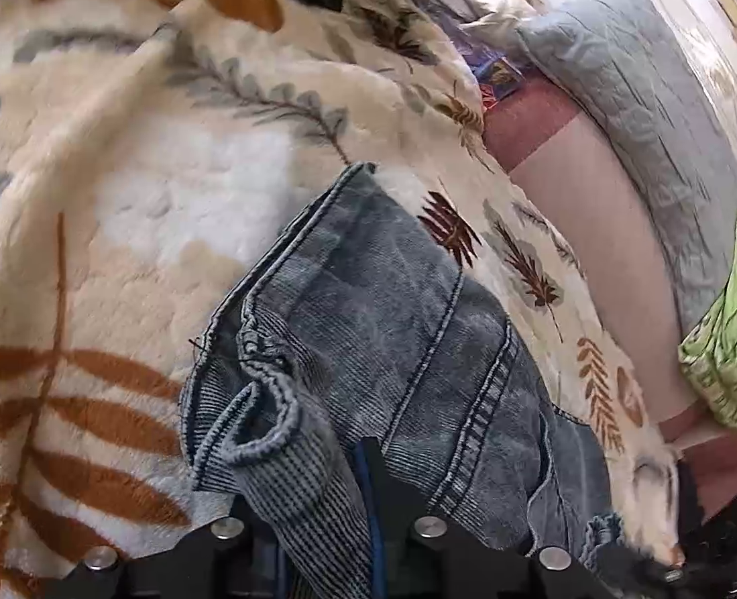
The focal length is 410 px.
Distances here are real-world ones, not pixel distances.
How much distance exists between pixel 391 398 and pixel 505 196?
0.413m

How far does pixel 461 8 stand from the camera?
52.3 centimetres

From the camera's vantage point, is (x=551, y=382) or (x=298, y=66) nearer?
(x=298, y=66)

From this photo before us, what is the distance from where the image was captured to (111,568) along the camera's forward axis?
5.3cm

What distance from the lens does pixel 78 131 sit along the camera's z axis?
0.358 feet

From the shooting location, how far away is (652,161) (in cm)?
52.4

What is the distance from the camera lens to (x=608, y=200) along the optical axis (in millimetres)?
587

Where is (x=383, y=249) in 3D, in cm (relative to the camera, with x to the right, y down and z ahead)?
(0.6, -2.0, 16.4)

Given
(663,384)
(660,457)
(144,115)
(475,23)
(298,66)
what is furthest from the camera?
(663,384)

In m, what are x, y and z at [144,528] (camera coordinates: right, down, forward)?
(-0.058, 0.060, 0.084)

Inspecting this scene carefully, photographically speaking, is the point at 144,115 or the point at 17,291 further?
the point at 144,115

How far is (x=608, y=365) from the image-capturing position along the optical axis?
489mm

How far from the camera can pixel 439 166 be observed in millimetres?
362

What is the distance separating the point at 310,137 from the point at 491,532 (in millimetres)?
207

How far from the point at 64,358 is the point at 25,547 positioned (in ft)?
0.176

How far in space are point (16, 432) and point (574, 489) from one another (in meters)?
0.318

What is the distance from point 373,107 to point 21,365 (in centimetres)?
25.1

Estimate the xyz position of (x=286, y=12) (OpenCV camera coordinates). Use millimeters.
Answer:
(-58, -235, 270)

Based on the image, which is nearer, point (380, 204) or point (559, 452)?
point (380, 204)

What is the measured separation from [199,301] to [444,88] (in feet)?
1.618

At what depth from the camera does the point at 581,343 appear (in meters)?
0.440

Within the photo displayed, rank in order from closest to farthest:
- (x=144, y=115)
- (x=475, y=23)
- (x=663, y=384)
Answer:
(x=144, y=115)
(x=475, y=23)
(x=663, y=384)

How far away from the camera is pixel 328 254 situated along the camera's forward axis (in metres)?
0.151
